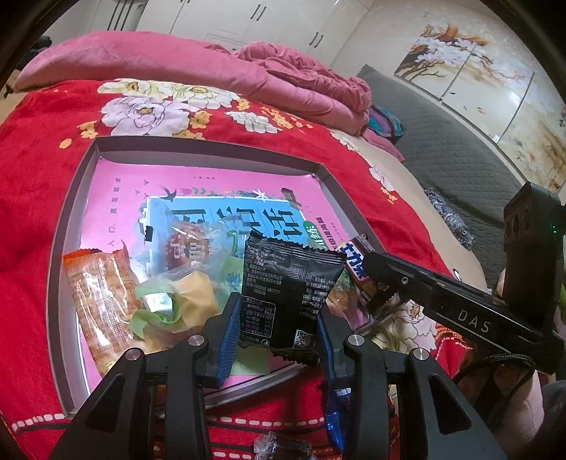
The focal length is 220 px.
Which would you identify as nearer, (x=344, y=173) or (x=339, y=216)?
(x=339, y=216)

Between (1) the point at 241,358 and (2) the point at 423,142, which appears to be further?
(2) the point at 423,142

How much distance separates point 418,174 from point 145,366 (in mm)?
1645

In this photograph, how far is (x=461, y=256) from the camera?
0.63 m

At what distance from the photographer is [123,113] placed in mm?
210

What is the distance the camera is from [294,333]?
0.10 m

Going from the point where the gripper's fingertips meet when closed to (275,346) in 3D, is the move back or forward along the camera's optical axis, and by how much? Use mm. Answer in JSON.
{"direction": "back", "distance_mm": 23}

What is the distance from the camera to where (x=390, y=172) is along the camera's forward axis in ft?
2.40

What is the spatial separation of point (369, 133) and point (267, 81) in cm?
94.9

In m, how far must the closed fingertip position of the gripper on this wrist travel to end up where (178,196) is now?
0.13

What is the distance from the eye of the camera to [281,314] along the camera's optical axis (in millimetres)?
104

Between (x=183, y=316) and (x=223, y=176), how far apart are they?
0.17 metres

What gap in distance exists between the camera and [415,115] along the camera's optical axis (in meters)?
1.23

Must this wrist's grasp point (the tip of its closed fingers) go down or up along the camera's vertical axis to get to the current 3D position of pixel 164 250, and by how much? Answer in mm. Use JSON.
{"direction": "up", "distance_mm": 30}

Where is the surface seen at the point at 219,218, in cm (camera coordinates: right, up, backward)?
(-5.3, 2.2, -19.2)

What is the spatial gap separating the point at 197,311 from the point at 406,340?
0.23m

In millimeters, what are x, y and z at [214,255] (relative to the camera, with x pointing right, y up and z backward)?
(-39, -8, -129)

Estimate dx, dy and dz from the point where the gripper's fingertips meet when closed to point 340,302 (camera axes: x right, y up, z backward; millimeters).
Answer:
(50, -14, -38)

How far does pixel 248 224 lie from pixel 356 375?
16.4 centimetres

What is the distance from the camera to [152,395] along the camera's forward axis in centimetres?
5.8

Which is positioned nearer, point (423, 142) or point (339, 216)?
point (339, 216)

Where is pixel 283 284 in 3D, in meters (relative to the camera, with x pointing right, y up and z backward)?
(0.002, -0.020, -0.102)

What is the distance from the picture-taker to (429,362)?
56 millimetres

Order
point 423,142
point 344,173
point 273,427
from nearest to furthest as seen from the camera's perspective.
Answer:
point 273,427 < point 344,173 < point 423,142

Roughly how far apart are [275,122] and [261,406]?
1.495 ft

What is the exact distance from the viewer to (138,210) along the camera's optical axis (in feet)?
0.51

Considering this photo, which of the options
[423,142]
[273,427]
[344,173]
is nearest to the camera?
[273,427]
